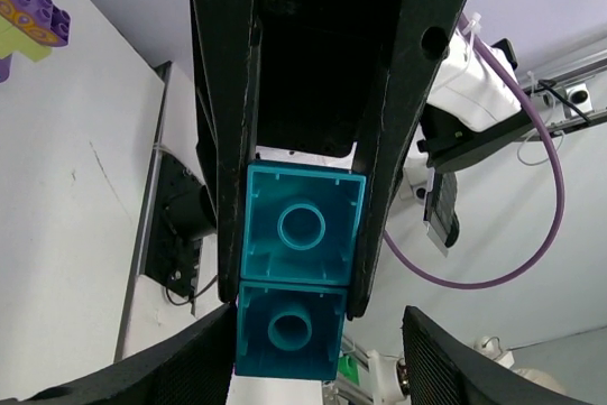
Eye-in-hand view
[INFO] TCP lateral offset to the purple brick at pixel (29,9): Left by 236mm
[INFO] the small teal brick at pixel (304,209) horizontal offset from tool tip: Left by 3mm
